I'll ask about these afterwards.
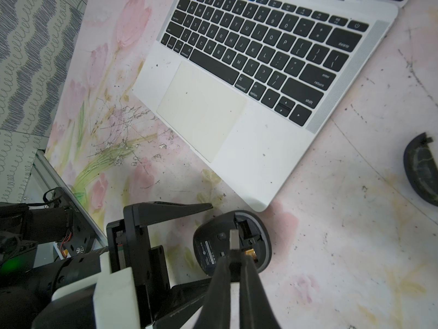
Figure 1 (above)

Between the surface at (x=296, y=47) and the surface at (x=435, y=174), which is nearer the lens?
The surface at (x=435, y=174)

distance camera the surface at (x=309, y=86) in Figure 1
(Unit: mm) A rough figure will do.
About 174mm

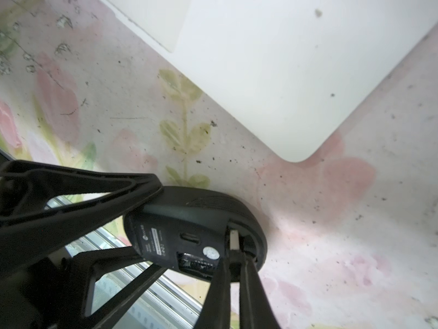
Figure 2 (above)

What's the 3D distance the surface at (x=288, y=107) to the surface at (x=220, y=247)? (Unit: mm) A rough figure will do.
About 77mm

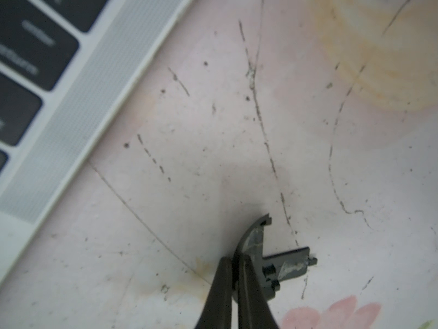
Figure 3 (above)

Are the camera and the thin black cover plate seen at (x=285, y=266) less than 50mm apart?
No

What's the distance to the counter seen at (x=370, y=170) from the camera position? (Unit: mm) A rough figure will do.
About 100mm

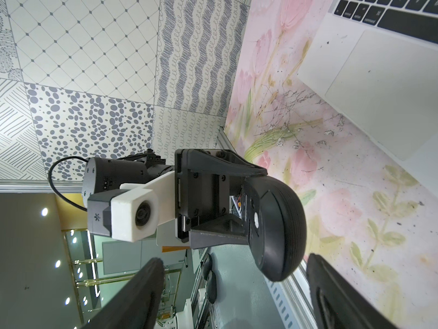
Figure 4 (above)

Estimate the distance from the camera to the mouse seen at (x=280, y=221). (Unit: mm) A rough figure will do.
About 104mm

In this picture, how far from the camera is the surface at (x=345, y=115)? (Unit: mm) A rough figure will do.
About 234mm

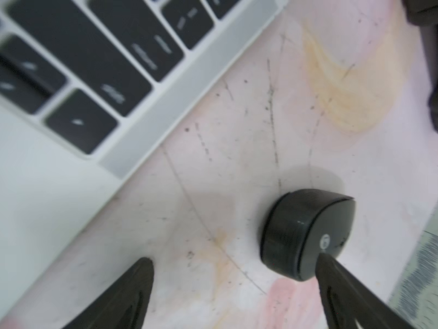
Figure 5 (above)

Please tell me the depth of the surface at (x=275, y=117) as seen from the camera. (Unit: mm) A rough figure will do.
About 114mm

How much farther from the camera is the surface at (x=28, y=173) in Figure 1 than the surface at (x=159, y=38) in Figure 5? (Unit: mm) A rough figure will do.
526mm

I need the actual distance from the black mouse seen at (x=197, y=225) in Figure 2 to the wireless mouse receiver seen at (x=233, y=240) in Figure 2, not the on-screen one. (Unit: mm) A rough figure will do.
About 21mm

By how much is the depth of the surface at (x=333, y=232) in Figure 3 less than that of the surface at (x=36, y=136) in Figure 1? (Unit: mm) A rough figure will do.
470mm

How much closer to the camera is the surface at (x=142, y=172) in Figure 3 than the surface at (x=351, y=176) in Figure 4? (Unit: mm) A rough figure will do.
154mm

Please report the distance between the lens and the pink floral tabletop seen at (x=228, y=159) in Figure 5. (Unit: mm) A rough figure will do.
About 108mm

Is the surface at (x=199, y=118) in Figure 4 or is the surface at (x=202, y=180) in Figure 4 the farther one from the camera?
The surface at (x=199, y=118) in Figure 4

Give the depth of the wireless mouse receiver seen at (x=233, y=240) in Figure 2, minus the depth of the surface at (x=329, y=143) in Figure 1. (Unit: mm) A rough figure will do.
-69mm

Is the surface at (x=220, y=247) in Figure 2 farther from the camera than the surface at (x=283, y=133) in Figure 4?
No

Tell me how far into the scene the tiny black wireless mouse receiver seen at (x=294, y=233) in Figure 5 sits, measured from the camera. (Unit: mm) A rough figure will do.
About 110mm

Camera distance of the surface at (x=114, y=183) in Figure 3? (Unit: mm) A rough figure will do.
About 76mm

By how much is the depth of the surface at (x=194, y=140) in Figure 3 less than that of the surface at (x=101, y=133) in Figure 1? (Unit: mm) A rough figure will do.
329mm

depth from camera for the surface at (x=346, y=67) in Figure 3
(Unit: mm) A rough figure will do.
About 79mm

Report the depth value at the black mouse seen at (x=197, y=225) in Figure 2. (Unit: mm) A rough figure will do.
About 103mm

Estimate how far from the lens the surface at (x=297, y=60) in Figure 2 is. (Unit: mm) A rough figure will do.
About 73mm

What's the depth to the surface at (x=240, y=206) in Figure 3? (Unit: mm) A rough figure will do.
About 90mm

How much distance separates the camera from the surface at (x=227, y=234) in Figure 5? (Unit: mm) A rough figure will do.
About 121mm

